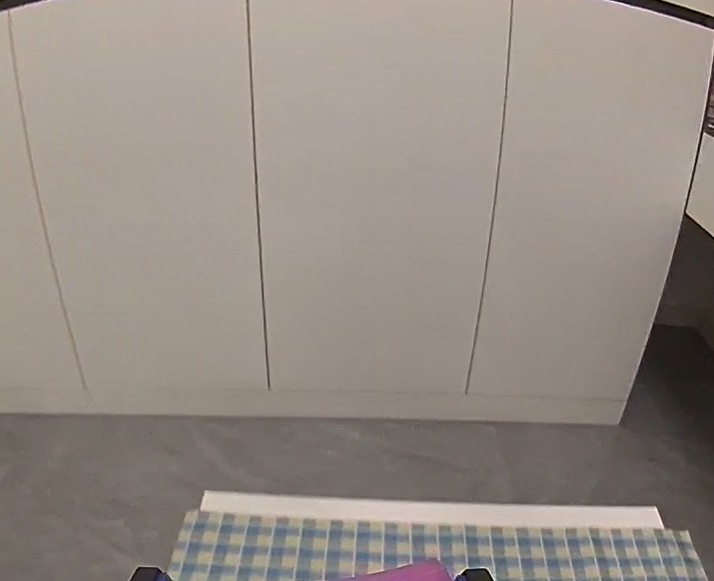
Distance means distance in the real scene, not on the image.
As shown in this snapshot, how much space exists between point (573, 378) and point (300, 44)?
37.92 inches

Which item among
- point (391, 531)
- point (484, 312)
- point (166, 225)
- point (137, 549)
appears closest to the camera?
point (391, 531)

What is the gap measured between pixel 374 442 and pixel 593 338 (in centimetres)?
57.2

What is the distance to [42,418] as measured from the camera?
1.401 meters

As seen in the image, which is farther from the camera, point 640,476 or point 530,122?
point 640,476

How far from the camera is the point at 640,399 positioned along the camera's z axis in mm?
1567

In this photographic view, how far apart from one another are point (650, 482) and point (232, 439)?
3.321ft

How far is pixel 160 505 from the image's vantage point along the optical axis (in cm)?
116.4

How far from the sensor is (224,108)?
1.089 m

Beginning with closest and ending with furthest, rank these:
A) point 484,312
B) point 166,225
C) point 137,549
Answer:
point 137,549
point 166,225
point 484,312

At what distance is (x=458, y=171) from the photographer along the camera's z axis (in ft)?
3.797

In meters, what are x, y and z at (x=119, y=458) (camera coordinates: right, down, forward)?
(-0.550, 0.373, 1.280)

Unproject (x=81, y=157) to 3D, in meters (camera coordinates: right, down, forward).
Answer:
(-0.540, -0.291, 1.114)

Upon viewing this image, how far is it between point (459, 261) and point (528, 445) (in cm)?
49.0

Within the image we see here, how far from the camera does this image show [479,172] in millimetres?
1159

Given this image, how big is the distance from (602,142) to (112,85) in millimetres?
942

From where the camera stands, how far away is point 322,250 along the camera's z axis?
4.045 feet

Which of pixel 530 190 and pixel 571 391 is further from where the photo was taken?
pixel 571 391

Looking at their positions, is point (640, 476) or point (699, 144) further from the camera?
point (640, 476)

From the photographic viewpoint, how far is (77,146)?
1106mm

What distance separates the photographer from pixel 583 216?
1198 millimetres

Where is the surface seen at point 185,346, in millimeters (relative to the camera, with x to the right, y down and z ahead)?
(-389, 120, 1333)

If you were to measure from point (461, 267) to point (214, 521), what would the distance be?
2.656 ft
